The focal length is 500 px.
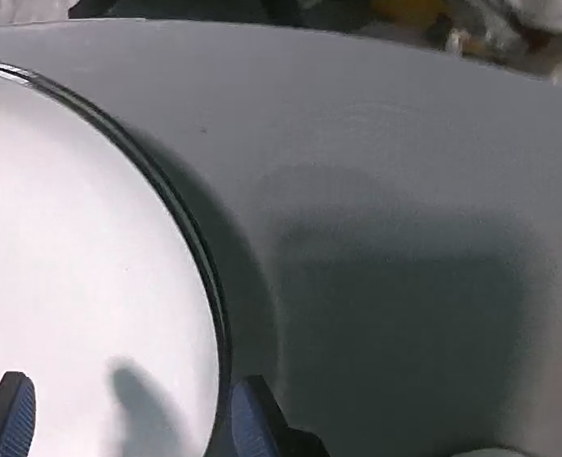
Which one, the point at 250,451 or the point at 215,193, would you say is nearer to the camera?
the point at 250,451

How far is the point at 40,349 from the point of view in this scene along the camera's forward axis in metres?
0.145

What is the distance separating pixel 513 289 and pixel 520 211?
0.093 ft

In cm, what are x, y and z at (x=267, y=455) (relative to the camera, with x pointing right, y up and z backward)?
(-0.1, -4.4, -9.0)

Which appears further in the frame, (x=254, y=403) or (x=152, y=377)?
(x=152, y=377)

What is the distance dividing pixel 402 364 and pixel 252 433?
8.8 centimetres

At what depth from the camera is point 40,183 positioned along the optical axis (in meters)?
0.127

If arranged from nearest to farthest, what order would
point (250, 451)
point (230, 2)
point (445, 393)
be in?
point (250, 451), point (445, 393), point (230, 2)

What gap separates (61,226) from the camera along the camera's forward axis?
0.133 metres

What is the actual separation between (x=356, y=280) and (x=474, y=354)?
5.9 centimetres

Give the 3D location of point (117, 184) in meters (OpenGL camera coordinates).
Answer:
(-0.042, 0.012, -0.123)

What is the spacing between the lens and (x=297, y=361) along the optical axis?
0.168 metres

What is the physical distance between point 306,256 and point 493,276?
71 mm

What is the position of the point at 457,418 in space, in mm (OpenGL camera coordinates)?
(75, -72, -182)

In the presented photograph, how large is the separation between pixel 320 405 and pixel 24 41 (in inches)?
6.29

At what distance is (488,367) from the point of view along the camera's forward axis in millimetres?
177

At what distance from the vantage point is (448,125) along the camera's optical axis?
0.507ft

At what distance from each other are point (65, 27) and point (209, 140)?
5.7cm

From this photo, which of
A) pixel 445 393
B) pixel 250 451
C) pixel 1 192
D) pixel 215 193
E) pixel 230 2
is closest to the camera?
pixel 250 451

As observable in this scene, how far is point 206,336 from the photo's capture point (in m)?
0.126

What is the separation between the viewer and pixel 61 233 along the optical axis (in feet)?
0.441

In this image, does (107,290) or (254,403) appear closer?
(254,403)

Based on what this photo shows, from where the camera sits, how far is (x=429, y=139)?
0.155 meters
